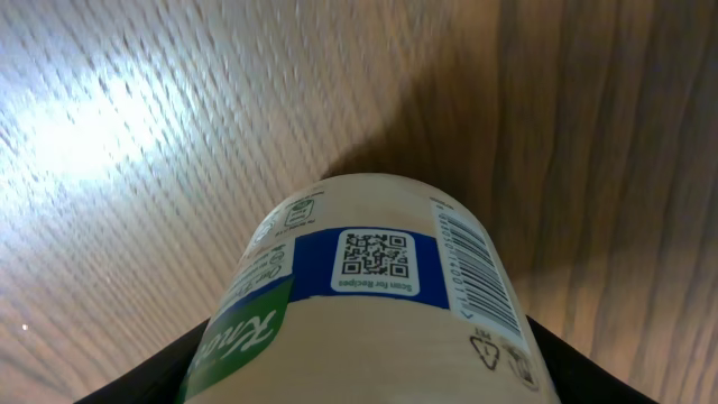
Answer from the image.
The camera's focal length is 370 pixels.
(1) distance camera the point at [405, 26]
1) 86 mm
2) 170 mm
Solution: 1
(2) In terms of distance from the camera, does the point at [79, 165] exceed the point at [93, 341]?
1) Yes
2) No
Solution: 2
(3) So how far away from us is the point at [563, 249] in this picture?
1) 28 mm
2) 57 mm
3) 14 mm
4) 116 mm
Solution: 4
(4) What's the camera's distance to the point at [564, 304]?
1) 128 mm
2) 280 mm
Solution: 1
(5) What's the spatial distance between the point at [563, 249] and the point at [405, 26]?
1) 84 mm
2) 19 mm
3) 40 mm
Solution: 1
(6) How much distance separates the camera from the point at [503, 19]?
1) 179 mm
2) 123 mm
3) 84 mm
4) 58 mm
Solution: 3
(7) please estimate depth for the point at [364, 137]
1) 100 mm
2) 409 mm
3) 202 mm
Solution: 1
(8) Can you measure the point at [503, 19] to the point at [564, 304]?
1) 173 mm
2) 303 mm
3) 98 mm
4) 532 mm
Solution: 3
